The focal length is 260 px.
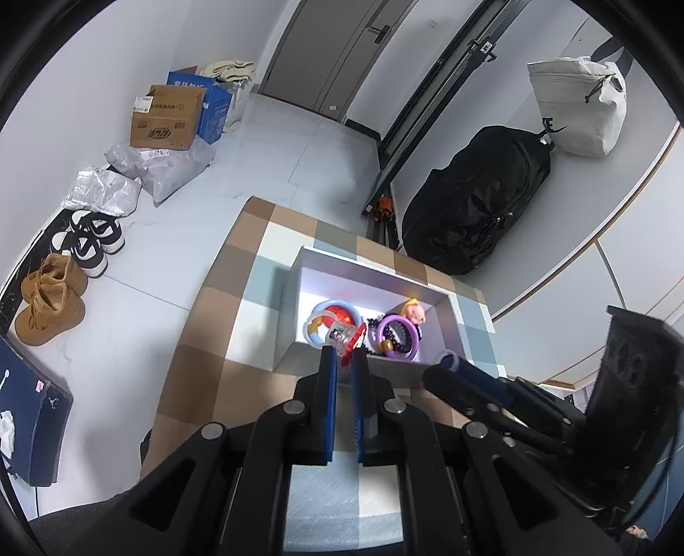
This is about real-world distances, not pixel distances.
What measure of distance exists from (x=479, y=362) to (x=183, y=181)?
105.8 centimetres

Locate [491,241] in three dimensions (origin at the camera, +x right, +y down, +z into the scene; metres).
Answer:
(0.348, -0.118, 0.534)

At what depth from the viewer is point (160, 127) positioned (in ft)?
2.112

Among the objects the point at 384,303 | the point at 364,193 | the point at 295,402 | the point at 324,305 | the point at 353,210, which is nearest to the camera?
the point at 295,402

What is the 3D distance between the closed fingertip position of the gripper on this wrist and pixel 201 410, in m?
0.125

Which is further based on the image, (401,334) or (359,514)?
(401,334)

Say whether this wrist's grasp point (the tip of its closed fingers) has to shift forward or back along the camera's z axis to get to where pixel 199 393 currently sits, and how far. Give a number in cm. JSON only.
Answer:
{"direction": "forward", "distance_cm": 4.2}

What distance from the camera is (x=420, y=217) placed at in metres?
0.655

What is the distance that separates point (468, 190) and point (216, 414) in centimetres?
59.2

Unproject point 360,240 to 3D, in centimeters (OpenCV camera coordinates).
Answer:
(2.8, -7.6, 38.4)

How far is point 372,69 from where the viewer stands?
163.7cm

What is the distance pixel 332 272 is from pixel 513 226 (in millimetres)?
531

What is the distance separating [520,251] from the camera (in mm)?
503

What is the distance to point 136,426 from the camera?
1.314 feet

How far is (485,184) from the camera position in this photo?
18.49 inches

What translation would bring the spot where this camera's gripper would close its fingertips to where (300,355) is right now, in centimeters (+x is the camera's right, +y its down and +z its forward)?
(-3.0, 1.1, 5.6)

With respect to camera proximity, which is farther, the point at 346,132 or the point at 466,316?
the point at 346,132

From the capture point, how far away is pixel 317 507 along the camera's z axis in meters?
0.156

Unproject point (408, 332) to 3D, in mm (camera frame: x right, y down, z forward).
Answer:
(78, 46, 295)

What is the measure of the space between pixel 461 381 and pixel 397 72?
2475 millimetres

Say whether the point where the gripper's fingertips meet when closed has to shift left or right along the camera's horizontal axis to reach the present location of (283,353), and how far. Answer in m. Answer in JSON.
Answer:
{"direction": "left", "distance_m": 0.043}

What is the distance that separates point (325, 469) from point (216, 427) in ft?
0.517

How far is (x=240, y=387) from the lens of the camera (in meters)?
0.192

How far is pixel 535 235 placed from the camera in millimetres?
465

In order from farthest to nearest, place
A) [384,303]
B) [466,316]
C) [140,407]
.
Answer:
[140,407] → [466,316] → [384,303]

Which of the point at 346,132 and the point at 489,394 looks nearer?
the point at 489,394

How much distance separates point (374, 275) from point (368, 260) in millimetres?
107
